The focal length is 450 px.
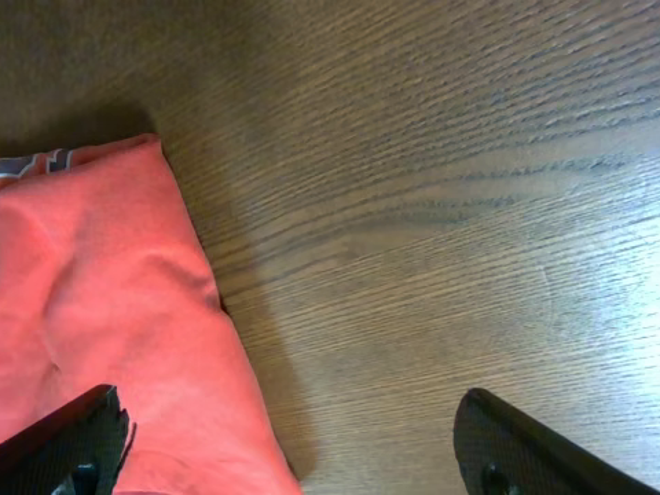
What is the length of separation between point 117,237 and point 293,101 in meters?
0.09

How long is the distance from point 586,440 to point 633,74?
0.510 ft

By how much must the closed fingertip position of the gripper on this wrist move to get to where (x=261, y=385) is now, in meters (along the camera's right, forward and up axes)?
(-0.027, 0.135, -0.037)

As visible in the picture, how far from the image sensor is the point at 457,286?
18.6 cm

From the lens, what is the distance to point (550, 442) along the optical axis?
0.235 ft

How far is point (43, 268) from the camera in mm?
189

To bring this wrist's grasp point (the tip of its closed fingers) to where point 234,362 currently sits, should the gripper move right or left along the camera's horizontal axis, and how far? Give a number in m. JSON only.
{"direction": "left", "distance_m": 0.038}

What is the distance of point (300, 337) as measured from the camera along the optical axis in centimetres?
21.1

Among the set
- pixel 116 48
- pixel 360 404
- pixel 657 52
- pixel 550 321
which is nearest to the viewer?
pixel 657 52

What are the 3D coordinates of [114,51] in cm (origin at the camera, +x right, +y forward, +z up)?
(-8.3, 16.5, 7.6)

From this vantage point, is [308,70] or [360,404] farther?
[360,404]

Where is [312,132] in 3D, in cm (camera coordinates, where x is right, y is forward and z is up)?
(-0.7, 16.7, 4.3)

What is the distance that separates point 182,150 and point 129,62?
0.04 m

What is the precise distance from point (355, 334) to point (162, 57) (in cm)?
14.1

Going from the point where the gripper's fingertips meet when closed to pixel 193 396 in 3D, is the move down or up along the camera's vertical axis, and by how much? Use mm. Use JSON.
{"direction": "down", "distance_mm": 40}

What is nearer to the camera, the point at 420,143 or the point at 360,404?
the point at 420,143

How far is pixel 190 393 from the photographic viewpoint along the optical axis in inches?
8.50

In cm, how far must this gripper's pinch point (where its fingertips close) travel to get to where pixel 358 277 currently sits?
10.2

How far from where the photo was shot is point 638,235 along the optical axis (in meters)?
0.17

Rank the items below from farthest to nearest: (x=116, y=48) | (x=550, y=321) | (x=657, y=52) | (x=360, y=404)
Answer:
(x=360, y=404) → (x=550, y=321) → (x=116, y=48) → (x=657, y=52)

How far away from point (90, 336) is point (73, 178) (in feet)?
0.26

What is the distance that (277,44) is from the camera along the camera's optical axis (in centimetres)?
15.5

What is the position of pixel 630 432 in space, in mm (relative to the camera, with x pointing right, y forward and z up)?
(129, 204, -80)

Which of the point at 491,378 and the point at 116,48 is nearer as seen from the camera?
the point at 116,48

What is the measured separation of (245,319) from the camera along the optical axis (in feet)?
0.70

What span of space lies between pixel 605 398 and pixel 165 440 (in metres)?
0.22

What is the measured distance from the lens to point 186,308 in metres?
0.19
